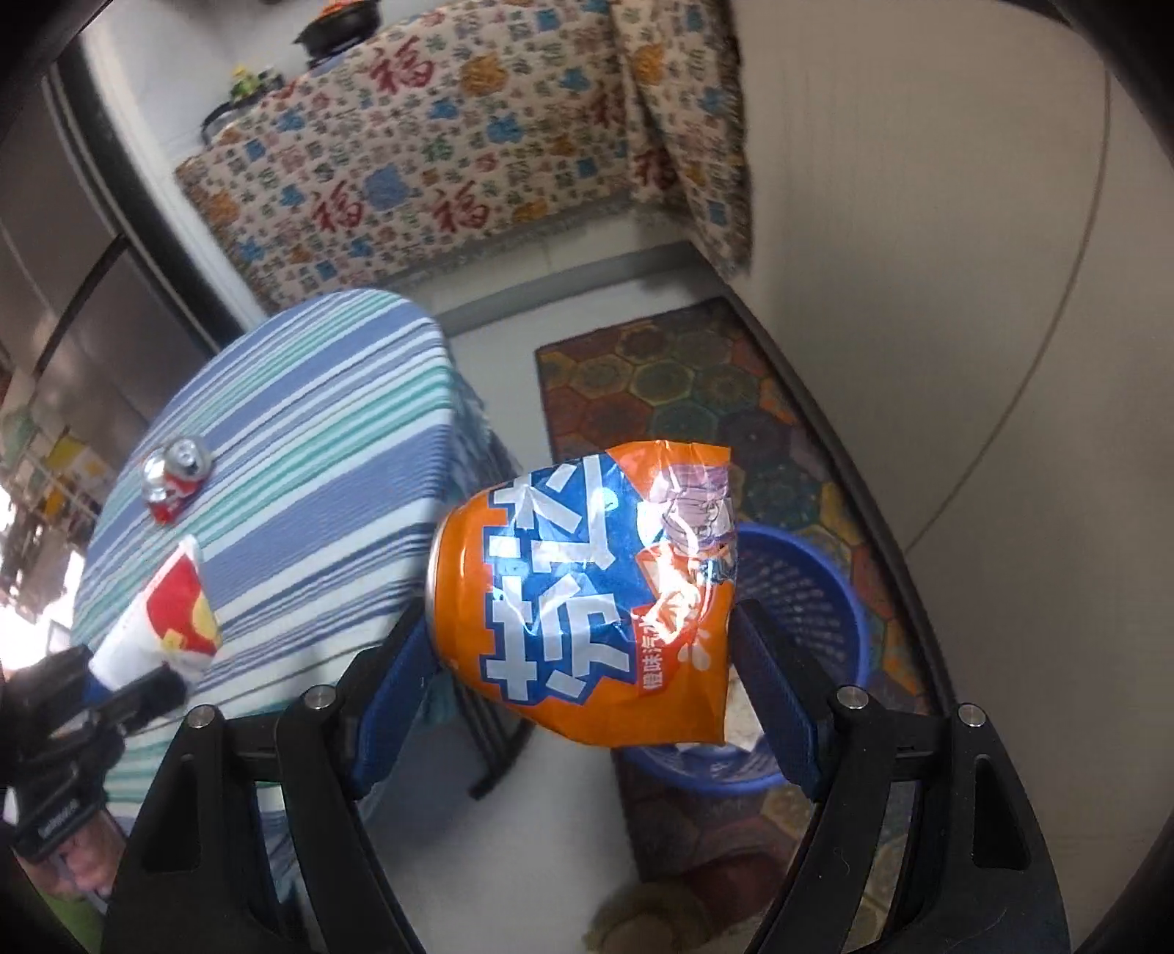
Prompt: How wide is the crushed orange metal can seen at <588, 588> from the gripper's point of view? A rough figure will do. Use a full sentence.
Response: A grasp on the crushed orange metal can seen at <588, 588> requires a jaw opening of about 7 cm.

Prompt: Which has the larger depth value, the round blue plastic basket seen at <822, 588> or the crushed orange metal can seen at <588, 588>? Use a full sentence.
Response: Out of the round blue plastic basket seen at <822, 588> and the crushed orange metal can seen at <588, 588>, the one further from the camera is the round blue plastic basket.

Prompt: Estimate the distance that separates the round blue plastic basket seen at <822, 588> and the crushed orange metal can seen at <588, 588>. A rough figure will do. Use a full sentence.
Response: Measured point to point, the round blue plastic basket seen at <822, 588> and the crushed orange metal can seen at <588, 588> are 36 cm apart.

